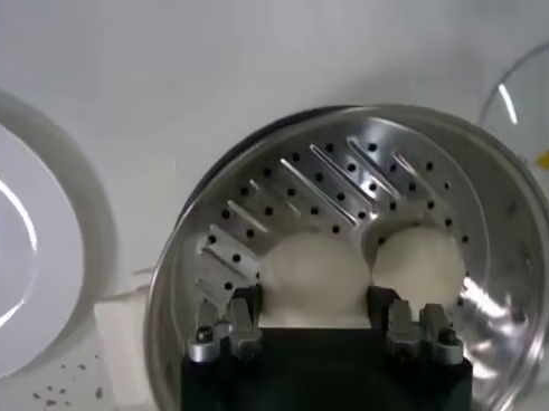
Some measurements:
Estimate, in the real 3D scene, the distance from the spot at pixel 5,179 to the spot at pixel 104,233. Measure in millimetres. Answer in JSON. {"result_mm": 108}
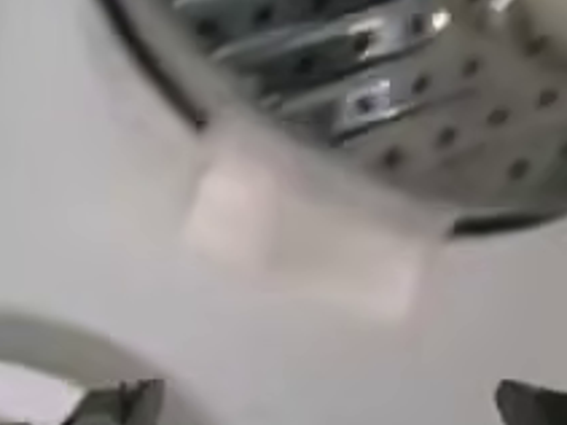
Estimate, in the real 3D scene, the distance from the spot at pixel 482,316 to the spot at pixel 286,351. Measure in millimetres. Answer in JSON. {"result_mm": 115}
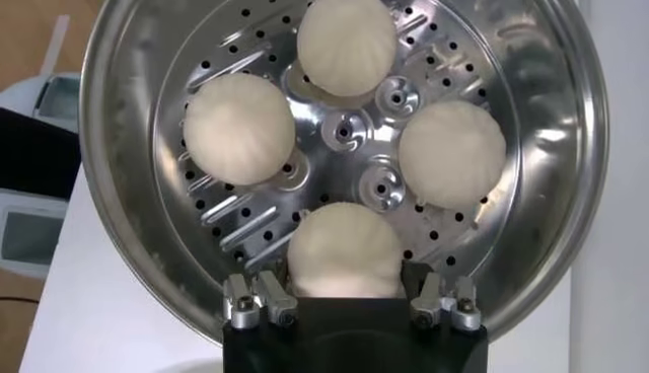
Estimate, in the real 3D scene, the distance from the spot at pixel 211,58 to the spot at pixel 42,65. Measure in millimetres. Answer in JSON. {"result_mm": 1320}
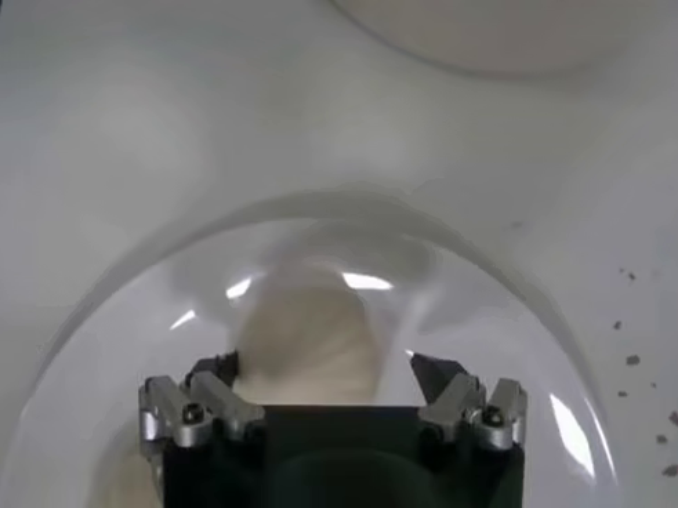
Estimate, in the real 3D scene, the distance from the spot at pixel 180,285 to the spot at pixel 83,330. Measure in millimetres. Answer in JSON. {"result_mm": 53}
